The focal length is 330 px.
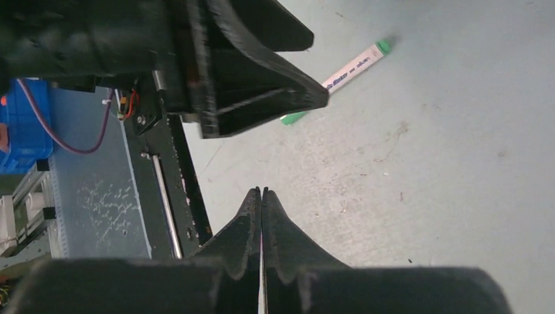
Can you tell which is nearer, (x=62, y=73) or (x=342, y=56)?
(x=62, y=73)

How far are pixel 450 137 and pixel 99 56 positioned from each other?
0.243 meters

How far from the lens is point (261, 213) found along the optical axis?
0.110 meters

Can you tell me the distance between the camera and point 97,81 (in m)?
0.482

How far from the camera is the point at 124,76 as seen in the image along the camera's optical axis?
50.2 cm

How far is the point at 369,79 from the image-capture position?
0.970 feet

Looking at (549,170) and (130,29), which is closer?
(130,29)

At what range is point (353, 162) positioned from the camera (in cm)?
30.6

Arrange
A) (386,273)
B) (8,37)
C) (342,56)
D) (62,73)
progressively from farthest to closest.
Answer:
(342,56)
(62,73)
(8,37)
(386,273)

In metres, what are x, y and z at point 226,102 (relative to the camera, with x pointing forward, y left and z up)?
(0.192, 0.029, 0.031)

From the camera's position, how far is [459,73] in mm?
252

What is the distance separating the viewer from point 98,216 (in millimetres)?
627

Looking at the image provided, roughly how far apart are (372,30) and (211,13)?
19.0cm

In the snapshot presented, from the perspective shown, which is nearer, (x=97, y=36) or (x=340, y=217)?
(x=97, y=36)

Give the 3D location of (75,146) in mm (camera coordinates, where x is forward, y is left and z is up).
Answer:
(695, 434, 22)

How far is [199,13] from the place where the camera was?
0.147m

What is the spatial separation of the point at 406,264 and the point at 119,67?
0.839 feet

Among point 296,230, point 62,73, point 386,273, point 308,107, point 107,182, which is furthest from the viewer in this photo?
point 107,182

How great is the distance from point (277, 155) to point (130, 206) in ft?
1.053

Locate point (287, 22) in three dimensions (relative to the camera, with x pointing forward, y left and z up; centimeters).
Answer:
(23.7, -0.7, 9.5)

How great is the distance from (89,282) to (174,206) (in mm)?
466

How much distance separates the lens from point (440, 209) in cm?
26.1

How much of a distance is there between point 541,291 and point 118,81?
1.780 feet
